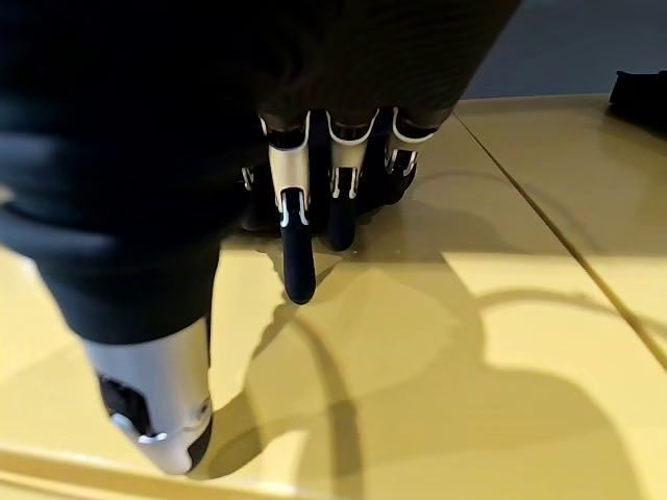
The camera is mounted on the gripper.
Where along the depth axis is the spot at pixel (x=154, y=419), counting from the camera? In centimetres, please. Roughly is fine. 7 cm.
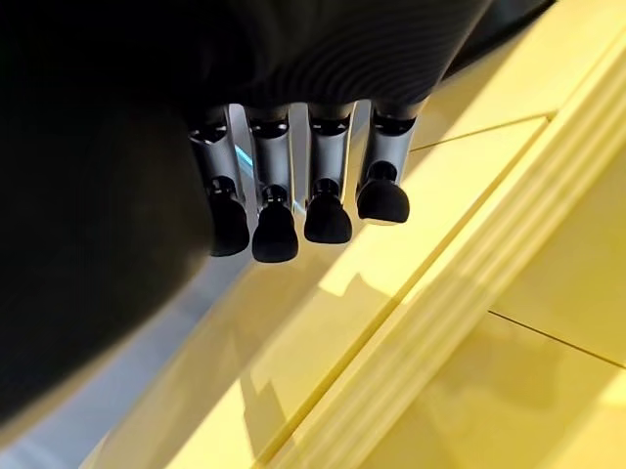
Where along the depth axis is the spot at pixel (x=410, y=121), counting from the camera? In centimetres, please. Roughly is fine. 11 cm.
